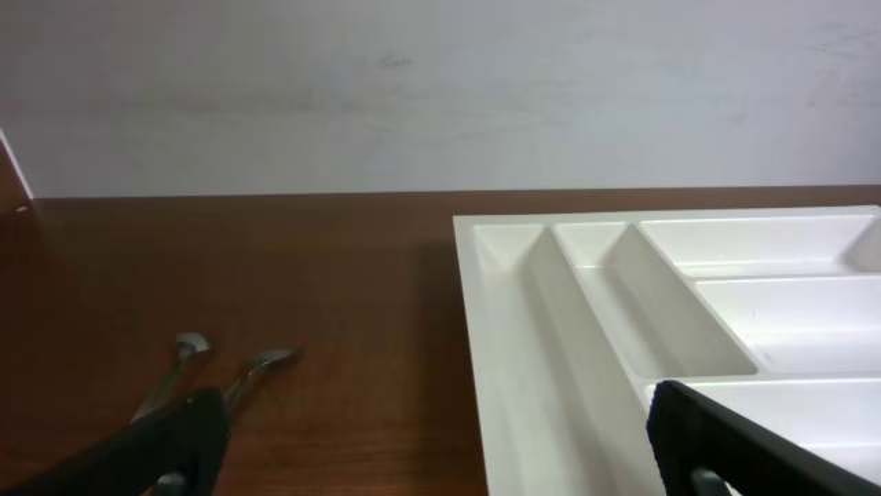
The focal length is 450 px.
How far should I advance the hand so its fingertips are level with the slim metal utensil seen at [194, 343]? A rough figure will do. Answer in a sentence.
Along where the gripper points, the separation between its tips and the slim metal utensil seen at [194, 343] is 8 inches.

How far should I advance the hand so its fingertips are level with the tray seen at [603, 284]? A rough figure will do. Answer in a sentence.
Along where the gripper points, the separation between its tips and the tray is 12 inches.

Looking at the image, how far left or right of the fingertips is the slim metal utensil seen at [194, 343]? A rough figure will do. Answer in a sentence.
Laterally, the slim metal utensil seen at [194, 343] lies away from the gripper tips by 8 inches to the left.

Can you confirm the tray lies to the right of the end effector?
Yep

